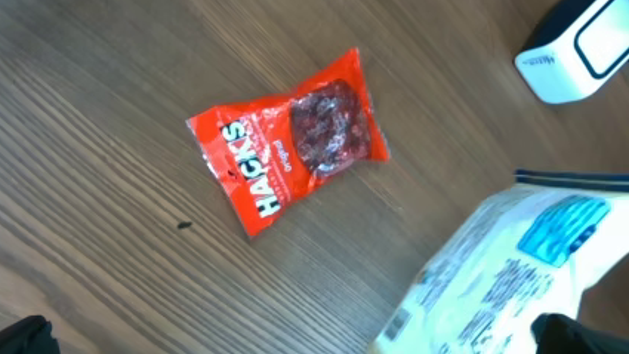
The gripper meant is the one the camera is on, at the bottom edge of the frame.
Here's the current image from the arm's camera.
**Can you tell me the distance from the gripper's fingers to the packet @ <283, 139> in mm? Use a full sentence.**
The packet @ <283, 139> is located 321 mm from the end effector's fingertips.

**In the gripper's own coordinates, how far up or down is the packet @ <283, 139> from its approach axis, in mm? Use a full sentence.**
For the arm to point straight at the packet @ <283, 139>, its up/down shift in gripper coordinates is 84 mm down.

